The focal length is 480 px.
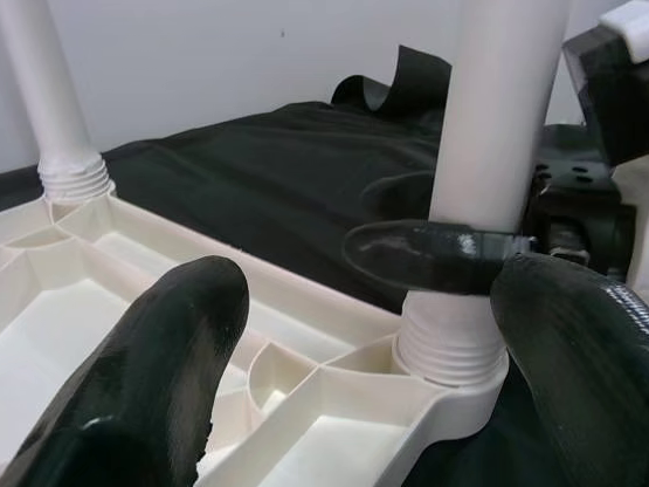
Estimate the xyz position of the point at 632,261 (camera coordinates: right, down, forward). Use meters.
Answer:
(0.118, 0.007, 0.178)

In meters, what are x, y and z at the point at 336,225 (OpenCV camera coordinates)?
(0.010, -0.015, 0.397)

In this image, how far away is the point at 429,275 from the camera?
0.199m

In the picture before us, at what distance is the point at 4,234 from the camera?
343 mm

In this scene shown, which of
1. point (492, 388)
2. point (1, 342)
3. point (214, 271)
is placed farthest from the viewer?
point (1, 342)

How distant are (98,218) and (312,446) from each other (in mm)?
263

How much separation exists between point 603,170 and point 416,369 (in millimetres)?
121

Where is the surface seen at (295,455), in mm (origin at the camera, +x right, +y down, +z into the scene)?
(-13, 95, 209)

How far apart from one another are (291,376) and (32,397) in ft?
0.455

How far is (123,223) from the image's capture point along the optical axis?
0.374m

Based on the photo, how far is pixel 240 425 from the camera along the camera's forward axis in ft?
0.707

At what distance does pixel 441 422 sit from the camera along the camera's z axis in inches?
8.64

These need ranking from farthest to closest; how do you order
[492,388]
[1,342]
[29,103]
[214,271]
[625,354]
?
[29,103]
[1,342]
[492,388]
[214,271]
[625,354]

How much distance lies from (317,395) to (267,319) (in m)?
0.079

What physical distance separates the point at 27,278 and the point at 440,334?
27.5 centimetres

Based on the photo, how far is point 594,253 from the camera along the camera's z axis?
7.27 inches

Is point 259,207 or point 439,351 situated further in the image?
point 259,207

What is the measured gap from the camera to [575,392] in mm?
70

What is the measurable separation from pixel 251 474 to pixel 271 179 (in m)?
0.323

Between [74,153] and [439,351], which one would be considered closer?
[439,351]

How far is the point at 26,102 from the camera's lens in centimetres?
35.5

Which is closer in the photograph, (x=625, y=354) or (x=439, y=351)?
(x=625, y=354)

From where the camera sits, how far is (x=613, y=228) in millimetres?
180
